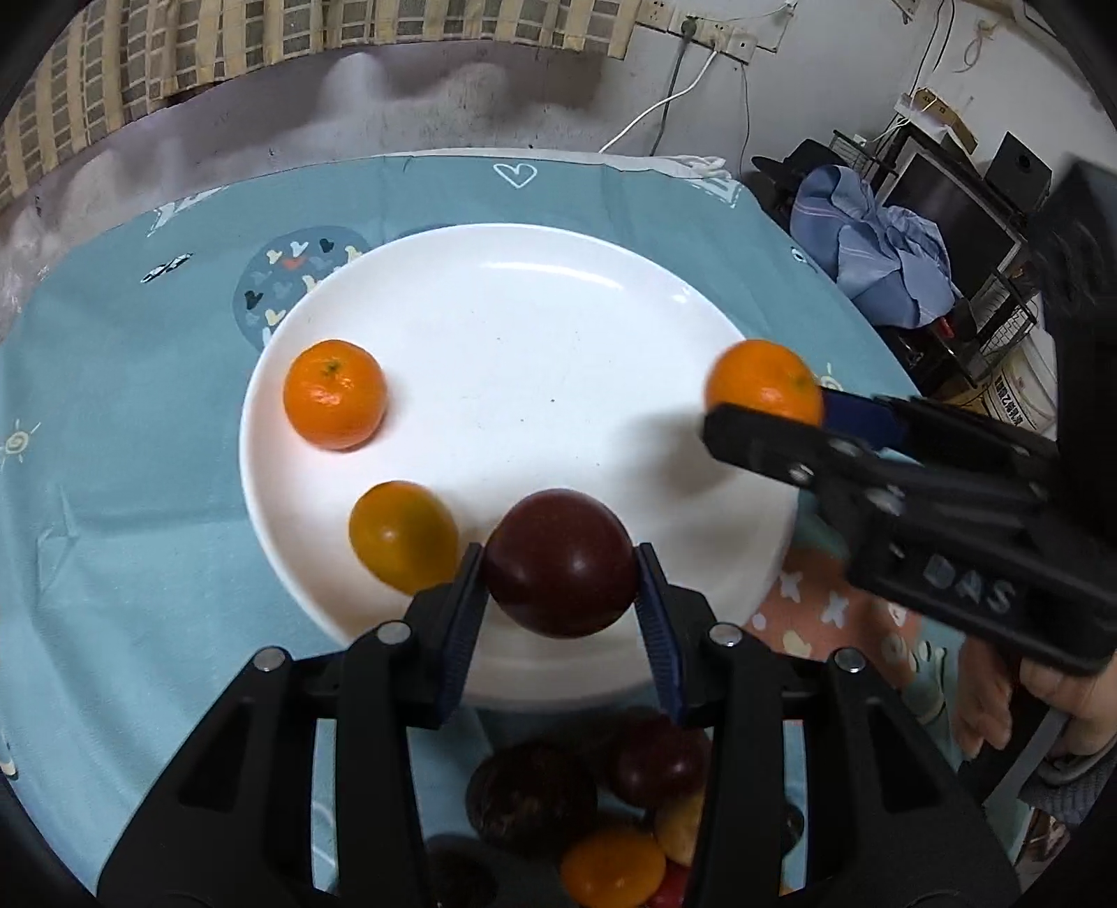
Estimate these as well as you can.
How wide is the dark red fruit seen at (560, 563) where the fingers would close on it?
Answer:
1.6 inches
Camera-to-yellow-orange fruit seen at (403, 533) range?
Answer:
5.0 inches
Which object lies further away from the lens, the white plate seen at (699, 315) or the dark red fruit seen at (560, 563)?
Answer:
The white plate
